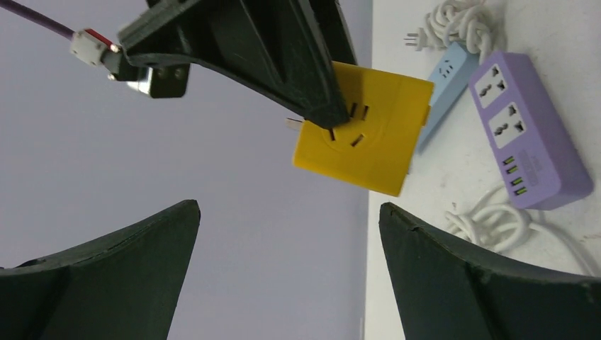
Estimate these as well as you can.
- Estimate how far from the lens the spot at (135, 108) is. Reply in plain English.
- From where the picture was taken, the spot at (135, 108) is about 638 mm away.
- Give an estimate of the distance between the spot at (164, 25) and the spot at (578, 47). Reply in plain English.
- The spot at (164, 25) and the spot at (578, 47) sit about 327 mm from each other.
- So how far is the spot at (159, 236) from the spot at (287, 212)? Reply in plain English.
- Taking depth into account, the spot at (159, 236) and the spot at (287, 212) are 573 mm apart.
